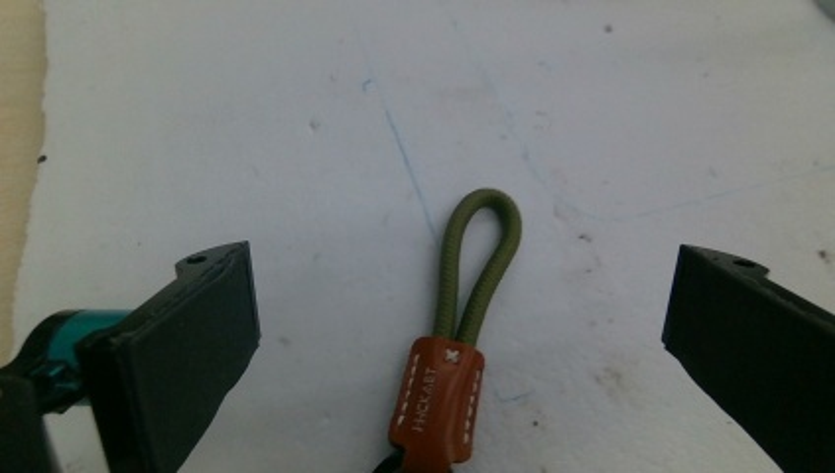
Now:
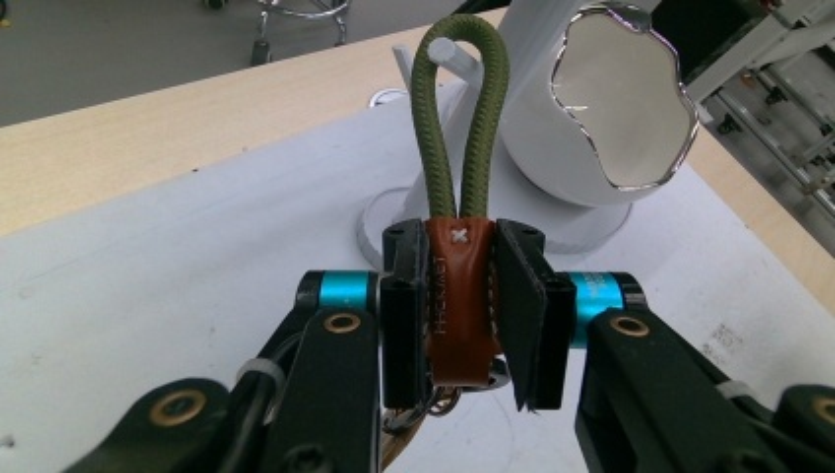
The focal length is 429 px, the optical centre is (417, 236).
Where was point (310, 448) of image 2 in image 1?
on the gripper
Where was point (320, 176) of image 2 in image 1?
out of view
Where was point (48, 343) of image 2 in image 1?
out of view
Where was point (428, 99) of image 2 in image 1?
moved
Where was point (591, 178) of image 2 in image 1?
out of view
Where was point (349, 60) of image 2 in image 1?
out of view
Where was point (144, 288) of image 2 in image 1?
out of view
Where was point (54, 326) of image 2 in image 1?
out of view
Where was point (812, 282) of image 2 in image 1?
out of view
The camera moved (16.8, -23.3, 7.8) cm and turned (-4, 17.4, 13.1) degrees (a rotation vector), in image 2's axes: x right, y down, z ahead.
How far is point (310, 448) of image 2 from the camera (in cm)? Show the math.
Match in image 1: it moves with the camera, so can't triangulate
Depth by eye ≈ 4.8 cm
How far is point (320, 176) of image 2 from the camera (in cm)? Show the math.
Match in image 1: out of view, so can't triangulate
Depth by eye ≈ 27.7 cm
